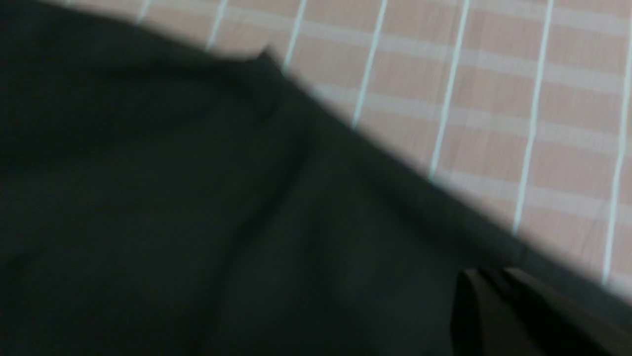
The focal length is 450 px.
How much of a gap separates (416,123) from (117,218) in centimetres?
17.3

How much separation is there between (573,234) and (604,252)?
1.7 centimetres

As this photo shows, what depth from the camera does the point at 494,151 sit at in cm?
24.9

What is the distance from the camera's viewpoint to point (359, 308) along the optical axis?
22.7cm

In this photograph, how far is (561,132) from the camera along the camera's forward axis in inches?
9.79

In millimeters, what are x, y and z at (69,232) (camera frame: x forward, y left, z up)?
(243, 138, -25)

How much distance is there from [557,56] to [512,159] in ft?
0.22

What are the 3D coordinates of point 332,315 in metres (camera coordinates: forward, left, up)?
(0.226, -0.004, -0.065)

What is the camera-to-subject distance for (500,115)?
25.3cm

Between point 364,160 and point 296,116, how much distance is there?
45 millimetres

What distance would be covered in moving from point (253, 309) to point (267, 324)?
1.0cm

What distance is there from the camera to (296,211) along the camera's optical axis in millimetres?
239

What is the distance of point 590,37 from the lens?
259mm

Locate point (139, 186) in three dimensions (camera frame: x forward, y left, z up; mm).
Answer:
(244, 100, 0)

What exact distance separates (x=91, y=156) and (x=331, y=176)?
0.439 ft

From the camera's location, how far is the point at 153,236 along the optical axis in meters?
0.24

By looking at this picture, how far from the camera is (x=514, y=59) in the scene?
26.0 cm

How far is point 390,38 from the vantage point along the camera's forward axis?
0.876 feet
